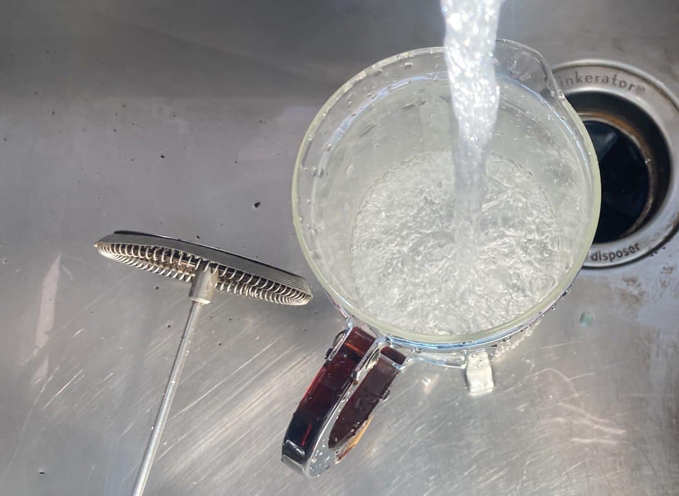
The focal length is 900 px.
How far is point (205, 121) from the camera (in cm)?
42.5
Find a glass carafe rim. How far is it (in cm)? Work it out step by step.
Pixel: (463, 337)
Edge pixels: (441, 47), (458, 349)
Apparent span = sqrt((458 - 441)**2 + (349 - 47)**2) = 302 px
Real span ~ 10.6 cm
Distance from the camera = focal length * real span / apparent span = 900 * 10.6 / 302 = 31.6 cm
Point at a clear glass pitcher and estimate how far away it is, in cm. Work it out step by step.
Pixel: (343, 183)
Edge pixels: (296, 468), (513, 43)
Apparent span = sqrt((513 - 296)**2 + (468 - 43)**2) = 477 px
Real span ~ 18.3 cm
Distance from the camera = focal length * real span / apparent span = 900 * 18.3 / 477 = 34.5 cm
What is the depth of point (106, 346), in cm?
41.3
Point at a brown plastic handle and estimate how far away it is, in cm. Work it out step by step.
Pixel: (327, 396)
Edge pixels: (297, 468), (377, 340)
Apparent span = sqrt((377 - 297)**2 + (468 - 340)**2) = 151 px
Real span ~ 5.7 cm
Distance from the camera = focal length * real span / apparent span = 900 * 5.7 / 151 = 34.0 cm
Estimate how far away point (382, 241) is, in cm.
37.4
